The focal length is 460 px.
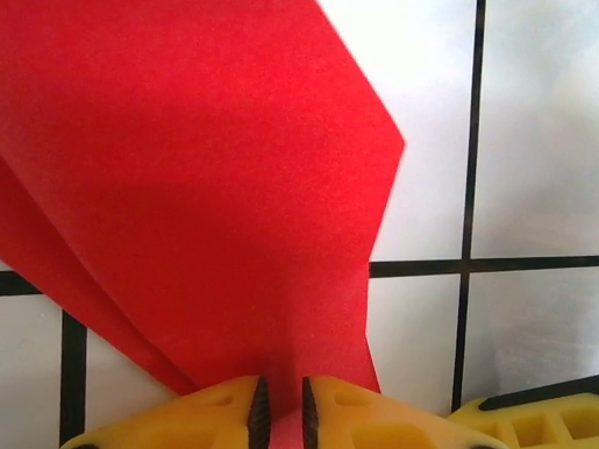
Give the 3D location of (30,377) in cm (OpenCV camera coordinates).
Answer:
(-4.3, 2.5, 7.1)

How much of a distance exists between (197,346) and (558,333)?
131 mm

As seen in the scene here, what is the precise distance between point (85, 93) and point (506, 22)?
11.9cm

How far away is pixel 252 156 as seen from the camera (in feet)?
0.284

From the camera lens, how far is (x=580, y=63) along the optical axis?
0.157 m

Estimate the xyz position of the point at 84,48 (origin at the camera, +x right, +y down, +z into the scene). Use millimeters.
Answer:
(-33, -27, 69)

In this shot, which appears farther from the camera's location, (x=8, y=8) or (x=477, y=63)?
(x=477, y=63)

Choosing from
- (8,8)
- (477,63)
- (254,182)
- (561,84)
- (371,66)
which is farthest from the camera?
(561,84)

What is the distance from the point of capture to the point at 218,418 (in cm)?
7.1

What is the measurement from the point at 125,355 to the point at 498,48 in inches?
4.94

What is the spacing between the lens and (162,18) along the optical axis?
0.247 feet

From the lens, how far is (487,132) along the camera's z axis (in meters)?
0.132

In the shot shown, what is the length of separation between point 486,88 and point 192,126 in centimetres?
9.0

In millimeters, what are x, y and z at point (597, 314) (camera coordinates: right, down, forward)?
(109, 33, 173)

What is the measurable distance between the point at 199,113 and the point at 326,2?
0.135 feet

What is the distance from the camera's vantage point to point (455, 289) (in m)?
0.128

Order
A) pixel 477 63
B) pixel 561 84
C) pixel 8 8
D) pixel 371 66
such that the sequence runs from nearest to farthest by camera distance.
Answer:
pixel 8 8
pixel 371 66
pixel 477 63
pixel 561 84

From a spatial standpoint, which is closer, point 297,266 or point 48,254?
point 48,254

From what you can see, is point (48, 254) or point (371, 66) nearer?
point (48, 254)

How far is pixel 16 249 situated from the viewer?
0.068 metres

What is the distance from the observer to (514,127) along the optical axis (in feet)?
0.455

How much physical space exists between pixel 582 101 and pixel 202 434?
0.160 m

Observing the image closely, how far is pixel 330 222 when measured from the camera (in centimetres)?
9.8
